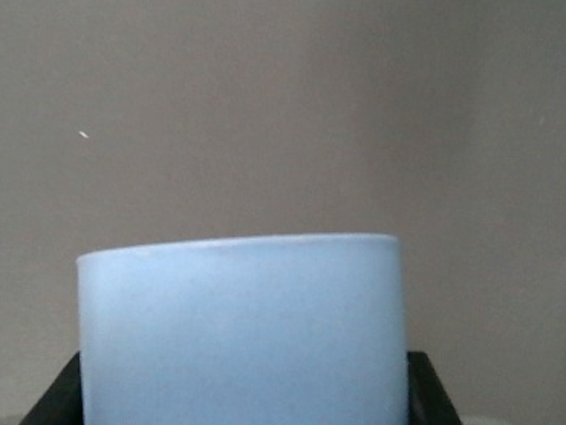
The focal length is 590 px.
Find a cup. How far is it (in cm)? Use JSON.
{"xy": [247, 372], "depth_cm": 10.4}
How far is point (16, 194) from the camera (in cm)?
37.5
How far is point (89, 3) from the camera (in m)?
0.373
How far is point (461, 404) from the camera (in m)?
0.406
